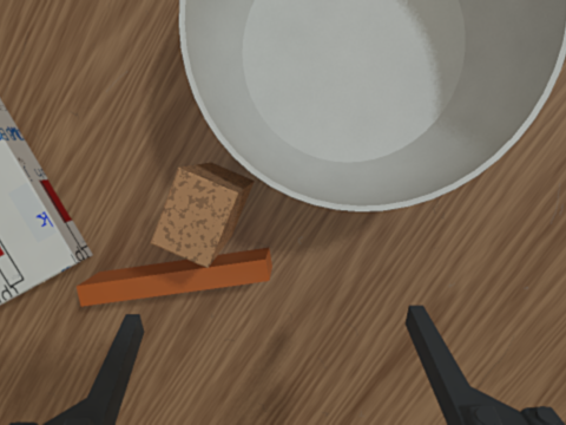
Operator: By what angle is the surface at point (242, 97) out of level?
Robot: 61 deg.
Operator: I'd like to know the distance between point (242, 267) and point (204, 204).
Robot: 5.3 centimetres.
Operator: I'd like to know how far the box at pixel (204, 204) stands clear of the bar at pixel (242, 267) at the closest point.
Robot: 0.9 centimetres.
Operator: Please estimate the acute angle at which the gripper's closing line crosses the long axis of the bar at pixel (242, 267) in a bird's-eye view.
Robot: 8 deg.
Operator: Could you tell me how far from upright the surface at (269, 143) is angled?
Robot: 27 deg.
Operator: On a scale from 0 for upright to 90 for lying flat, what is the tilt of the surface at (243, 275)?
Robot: 90 deg.
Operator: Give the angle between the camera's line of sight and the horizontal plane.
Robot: 81 deg.
